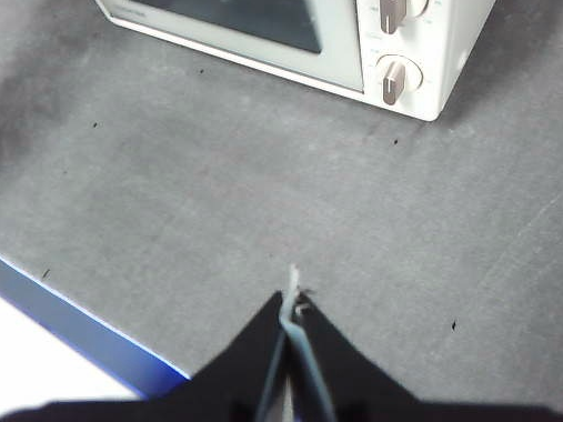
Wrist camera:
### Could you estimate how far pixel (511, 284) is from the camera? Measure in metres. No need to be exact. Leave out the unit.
0.37

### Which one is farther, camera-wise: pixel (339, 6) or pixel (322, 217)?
pixel (322, 217)

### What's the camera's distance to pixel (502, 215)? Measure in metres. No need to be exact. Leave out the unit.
0.40

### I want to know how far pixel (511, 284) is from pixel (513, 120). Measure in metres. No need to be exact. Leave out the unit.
0.15

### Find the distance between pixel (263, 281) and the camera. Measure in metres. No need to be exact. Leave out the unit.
0.42

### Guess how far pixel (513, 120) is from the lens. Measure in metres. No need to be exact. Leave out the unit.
0.43

